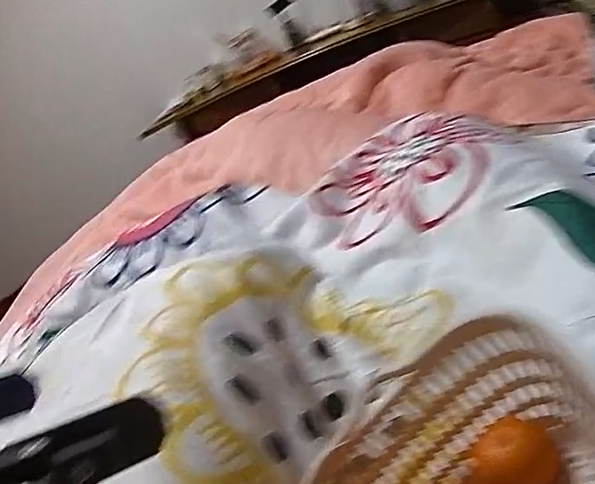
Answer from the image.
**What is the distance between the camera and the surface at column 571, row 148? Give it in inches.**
about 19.8 inches

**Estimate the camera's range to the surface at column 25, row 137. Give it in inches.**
about 127.1 inches

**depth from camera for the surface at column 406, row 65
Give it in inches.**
about 42.6 inches

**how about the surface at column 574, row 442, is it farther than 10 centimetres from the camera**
yes

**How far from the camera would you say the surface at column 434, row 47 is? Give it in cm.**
about 119.3 centimetres

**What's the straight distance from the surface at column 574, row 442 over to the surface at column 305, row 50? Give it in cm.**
about 247.1 centimetres

